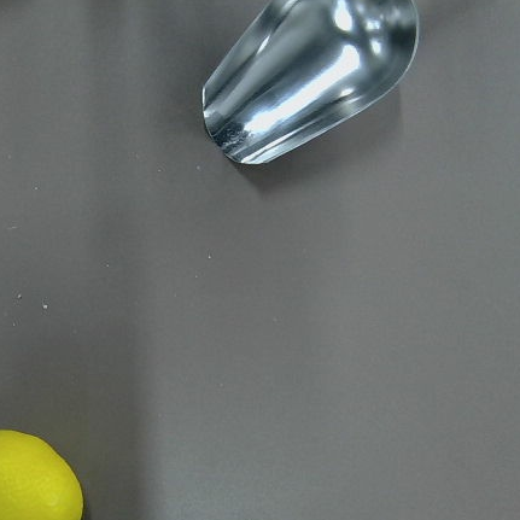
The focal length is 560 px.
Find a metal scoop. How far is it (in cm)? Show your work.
Location: (311, 65)
Edges: (267, 4), (376, 101)
Size in the image = sqrt((376 - 267)^2 + (101 - 4)^2) = 146 px
Real size: about 9.5 cm
Distance = focal length * real size / size in the image = 560 * 9.5 / 146 = 36.4 cm
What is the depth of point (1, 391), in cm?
38.1
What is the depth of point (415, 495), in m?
0.364
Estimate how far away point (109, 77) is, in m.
0.395
